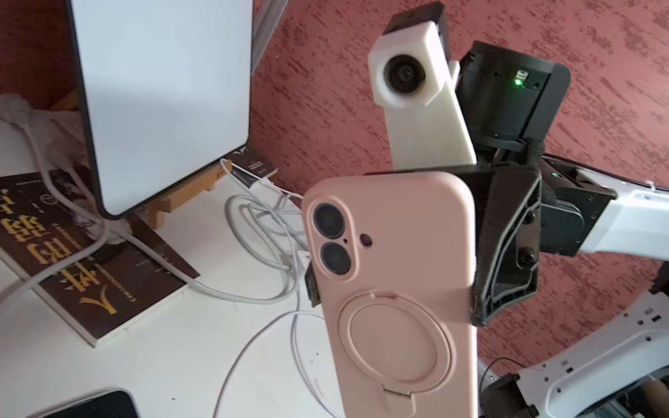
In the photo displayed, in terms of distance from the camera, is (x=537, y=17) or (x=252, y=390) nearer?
(x=252, y=390)

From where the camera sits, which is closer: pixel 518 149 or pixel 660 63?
pixel 518 149

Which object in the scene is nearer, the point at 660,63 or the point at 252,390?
the point at 252,390

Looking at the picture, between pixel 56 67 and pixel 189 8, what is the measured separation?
0.213 metres

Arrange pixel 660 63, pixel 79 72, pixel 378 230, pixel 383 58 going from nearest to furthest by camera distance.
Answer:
1. pixel 378 230
2. pixel 383 58
3. pixel 79 72
4. pixel 660 63

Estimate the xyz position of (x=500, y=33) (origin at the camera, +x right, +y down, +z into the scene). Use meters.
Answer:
(0.300, -0.292, 0.646)

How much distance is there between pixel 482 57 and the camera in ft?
0.805

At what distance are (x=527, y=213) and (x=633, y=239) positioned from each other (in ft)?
0.597

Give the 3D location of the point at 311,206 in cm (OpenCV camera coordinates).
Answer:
(-1.0, 0.0, 15.4)

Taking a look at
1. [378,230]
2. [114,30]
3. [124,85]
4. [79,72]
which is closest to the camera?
[378,230]

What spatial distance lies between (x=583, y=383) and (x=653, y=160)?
43.5 centimetres

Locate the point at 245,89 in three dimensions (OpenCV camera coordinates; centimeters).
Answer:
(-17.0, -20.9, 67.0)

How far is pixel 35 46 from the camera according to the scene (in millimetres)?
452

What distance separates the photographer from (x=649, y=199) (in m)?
0.271

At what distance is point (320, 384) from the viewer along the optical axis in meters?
0.436

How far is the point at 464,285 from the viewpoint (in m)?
0.135

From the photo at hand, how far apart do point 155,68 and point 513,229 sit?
0.405 meters

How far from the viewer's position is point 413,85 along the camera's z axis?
0.594ft

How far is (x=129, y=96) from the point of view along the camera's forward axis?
36.4 cm

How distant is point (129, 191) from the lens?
1.259 ft

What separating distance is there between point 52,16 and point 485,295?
57.9 cm

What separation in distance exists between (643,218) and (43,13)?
26.19 inches

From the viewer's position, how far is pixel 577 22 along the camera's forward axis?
607 millimetres
